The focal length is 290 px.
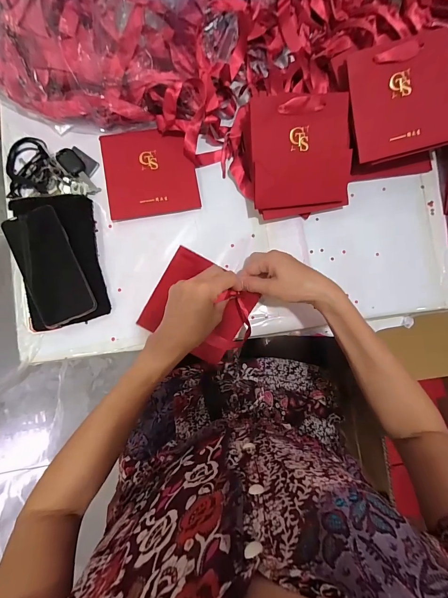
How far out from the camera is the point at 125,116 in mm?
432

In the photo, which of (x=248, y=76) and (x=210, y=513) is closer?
(x=210, y=513)

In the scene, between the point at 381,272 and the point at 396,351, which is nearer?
the point at 381,272

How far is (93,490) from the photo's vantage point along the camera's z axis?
0.326 m

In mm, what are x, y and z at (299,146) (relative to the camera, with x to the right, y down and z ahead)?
(107, -217, 415)

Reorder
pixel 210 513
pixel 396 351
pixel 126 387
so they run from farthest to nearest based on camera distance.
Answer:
pixel 396 351
pixel 126 387
pixel 210 513

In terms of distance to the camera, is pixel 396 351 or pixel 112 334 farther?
pixel 396 351

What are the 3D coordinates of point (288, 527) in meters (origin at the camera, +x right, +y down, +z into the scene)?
(0.047, 0.165, 0.210)

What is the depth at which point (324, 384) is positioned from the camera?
550 millimetres

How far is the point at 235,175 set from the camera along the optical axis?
1.506 ft

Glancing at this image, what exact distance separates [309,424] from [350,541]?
0.866 ft

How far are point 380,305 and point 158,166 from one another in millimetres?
419

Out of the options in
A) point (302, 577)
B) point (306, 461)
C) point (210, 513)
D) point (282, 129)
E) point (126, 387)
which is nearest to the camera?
point (302, 577)

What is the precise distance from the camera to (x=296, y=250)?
47.3 centimetres

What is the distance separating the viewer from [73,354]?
0.447 meters

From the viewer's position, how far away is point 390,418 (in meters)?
0.360

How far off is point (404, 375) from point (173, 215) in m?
0.390

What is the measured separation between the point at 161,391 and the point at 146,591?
1.155 feet

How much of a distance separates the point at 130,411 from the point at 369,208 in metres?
0.473

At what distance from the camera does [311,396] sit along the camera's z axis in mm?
535

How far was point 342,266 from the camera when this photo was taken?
18.76 inches

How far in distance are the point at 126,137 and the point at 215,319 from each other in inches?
13.06

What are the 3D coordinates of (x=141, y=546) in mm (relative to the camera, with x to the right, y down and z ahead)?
(-61, 182, 215)
